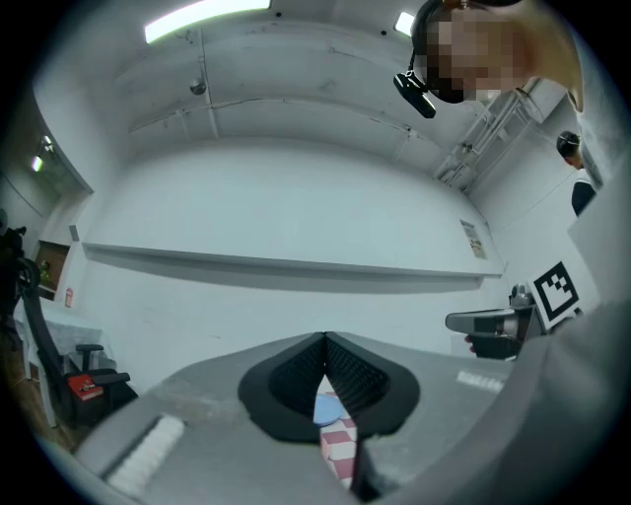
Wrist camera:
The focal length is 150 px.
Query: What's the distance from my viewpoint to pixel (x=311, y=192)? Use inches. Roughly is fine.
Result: Roughly 46 inches from the viewpoint.
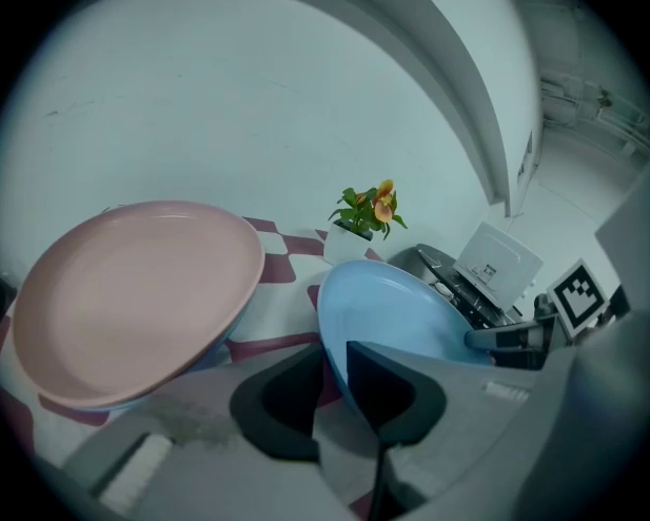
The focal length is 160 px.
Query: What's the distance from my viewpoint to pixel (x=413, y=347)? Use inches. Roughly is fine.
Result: Roughly 6 inches from the viewpoint.
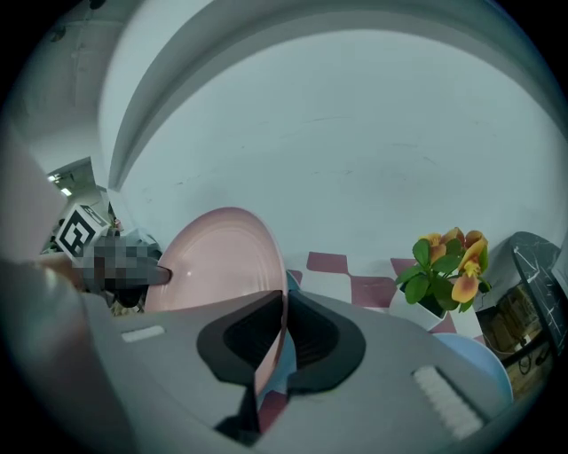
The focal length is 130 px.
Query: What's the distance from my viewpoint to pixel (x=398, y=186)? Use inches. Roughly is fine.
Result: Roughly 11 inches from the viewpoint.
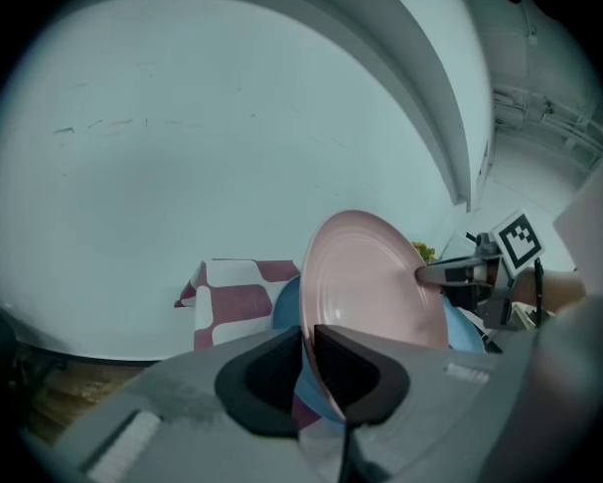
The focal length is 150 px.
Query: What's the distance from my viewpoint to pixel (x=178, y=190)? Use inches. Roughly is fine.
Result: Roughly 10 inches from the viewpoint.
